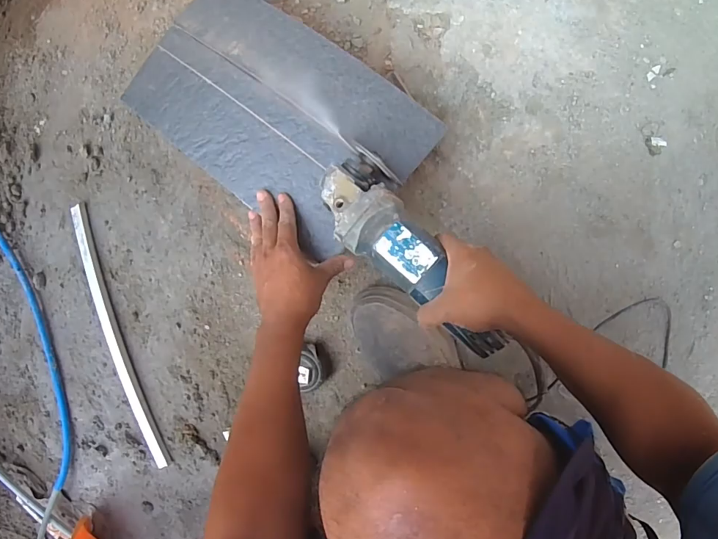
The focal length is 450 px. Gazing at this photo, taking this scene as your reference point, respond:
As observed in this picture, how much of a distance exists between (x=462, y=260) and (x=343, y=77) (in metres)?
0.268

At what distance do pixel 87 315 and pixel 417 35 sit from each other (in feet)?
2.326

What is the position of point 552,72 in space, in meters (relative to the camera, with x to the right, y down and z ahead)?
(0.252, -0.276, 0.530)

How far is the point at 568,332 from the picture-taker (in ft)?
1.141

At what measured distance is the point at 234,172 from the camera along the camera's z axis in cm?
54.0

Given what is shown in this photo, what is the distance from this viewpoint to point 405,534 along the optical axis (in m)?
0.159

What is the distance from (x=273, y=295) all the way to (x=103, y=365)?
1.573 feet

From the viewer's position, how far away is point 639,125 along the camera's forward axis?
0.525 metres

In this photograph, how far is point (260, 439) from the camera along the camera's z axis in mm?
345

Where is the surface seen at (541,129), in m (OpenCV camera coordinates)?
(0.237, -0.194, 0.549)

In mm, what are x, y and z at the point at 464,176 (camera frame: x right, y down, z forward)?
(138, -126, 585)

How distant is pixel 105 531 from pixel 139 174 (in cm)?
74.0

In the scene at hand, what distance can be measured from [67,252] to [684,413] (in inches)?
36.52

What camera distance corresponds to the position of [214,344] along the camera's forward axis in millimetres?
672

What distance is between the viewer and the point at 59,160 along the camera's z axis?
27.40 inches

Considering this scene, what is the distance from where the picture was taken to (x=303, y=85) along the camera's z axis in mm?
518

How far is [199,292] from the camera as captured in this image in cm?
66.6

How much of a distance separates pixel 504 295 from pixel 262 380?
0.228m

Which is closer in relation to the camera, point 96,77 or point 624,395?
point 624,395
